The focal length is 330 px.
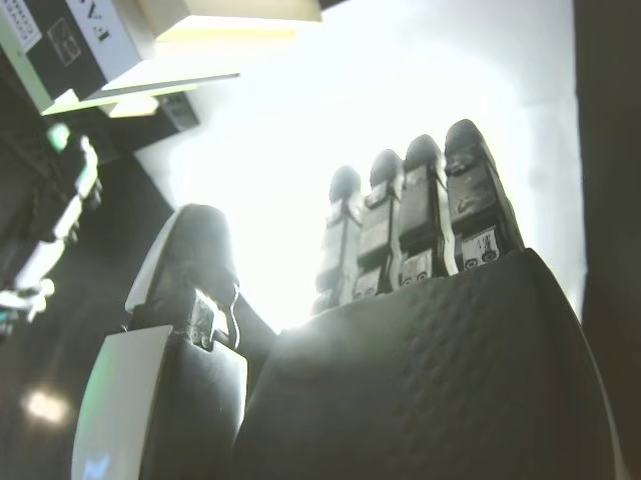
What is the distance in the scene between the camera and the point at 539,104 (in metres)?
0.419

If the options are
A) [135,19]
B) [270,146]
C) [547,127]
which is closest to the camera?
[135,19]

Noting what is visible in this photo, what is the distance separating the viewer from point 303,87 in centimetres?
52.1

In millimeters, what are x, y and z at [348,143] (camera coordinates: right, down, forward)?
(9, -186, 547)

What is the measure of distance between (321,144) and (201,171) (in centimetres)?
30.0

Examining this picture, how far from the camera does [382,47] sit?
17.76 inches

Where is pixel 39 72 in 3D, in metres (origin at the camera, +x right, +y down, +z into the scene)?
(-0.215, -0.130, 0.226)

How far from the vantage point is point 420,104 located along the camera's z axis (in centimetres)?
47.3

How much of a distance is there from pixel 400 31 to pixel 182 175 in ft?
1.780

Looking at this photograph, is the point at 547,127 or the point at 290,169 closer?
the point at 547,127

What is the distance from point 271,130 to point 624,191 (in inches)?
21.33

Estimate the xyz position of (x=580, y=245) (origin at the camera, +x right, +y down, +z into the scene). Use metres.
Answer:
(0.363, -0.015, 0.501)

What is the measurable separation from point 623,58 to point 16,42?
56.9 cm

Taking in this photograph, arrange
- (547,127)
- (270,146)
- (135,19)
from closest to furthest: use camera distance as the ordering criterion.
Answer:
(135,19)
(547,127)
(270,146)

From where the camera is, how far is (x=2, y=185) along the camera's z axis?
708mm

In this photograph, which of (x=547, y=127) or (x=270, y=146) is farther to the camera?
(x=270, y=146)

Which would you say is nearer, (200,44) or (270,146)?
(200,44)

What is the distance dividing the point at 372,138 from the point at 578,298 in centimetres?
43.5

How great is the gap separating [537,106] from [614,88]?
3.22 inches

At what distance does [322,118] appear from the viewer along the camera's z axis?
0.539 metres

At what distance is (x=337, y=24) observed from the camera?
455 millimetres

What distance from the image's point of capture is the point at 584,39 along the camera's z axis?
36.7 centimetres

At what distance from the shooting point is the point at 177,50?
8.32 inches
